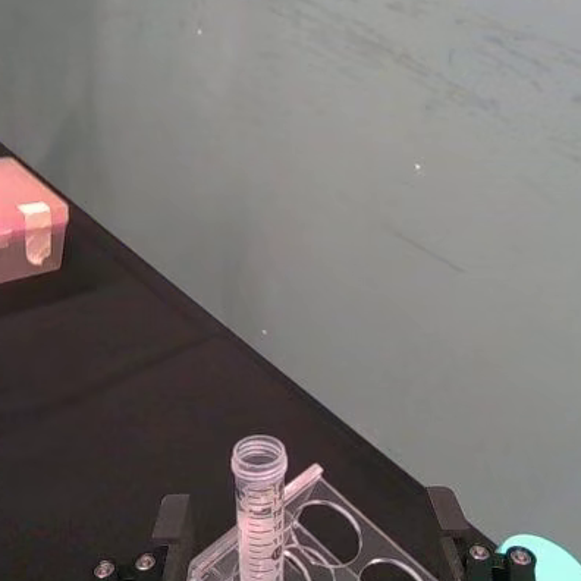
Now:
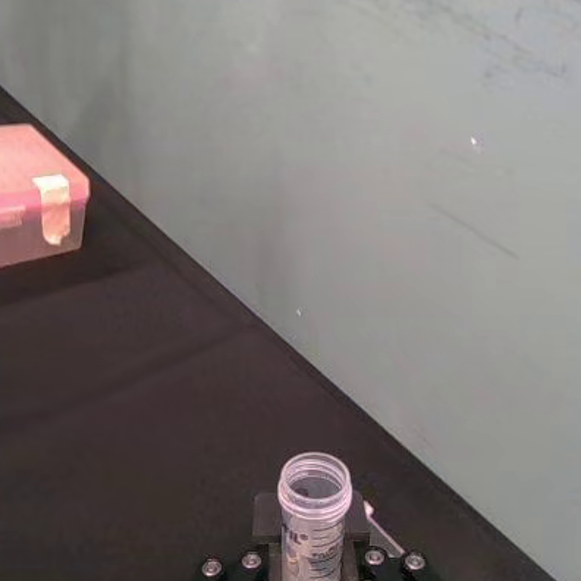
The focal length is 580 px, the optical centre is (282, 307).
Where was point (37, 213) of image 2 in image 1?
[21, 237]
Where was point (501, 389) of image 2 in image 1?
[453, 394]
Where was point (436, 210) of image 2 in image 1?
[387, 230]
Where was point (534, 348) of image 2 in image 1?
[481, 354]
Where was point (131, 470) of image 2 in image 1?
[114, 458]
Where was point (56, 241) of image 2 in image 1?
[38, 262]
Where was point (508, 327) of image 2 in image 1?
[457, 336]
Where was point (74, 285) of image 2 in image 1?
[55, 301]
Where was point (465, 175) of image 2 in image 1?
[412, 197]
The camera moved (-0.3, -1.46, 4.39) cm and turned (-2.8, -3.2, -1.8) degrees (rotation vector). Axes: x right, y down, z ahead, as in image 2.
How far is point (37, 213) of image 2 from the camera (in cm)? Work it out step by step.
In image 1: (21, 237)
Lens distortion: small
With the camera's turn undone = (21, 237) rotated by (2.8, 3.2, 1.8) degrees = (60, 202)
Disparity in x = 60 - 37 = 23 px
Pixels from centre = 60 - 282 = -222 px
Depth = (focal length * move right - pixels from centre * move ahead) / disparity = (580 * (-0.3) - (-222) * 4.39) / 23 = (-174 - (-974.58)) / 23 = 800.58 / 23 = 34.8 cm
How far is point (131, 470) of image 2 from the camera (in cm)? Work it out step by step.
In image 1: (114, 458)
Lens distortion: small
With the camera's turn undone = (114, 458) rotated by (2.8, 3.2, 1.8) degrees = (146, 421)
Disparity in y = 421 - 470 = -49 px
Pixels from centre = 421 - 307 = 114 px
Depth = (focal length * move down - pixels from centre * move ahead) / disparity = (580 * (-1.46) - 114 * 4.39) / (-49) = (-846.8 - 500.46) / (-49) = -1347.26 / (-49) = 27.5 cm
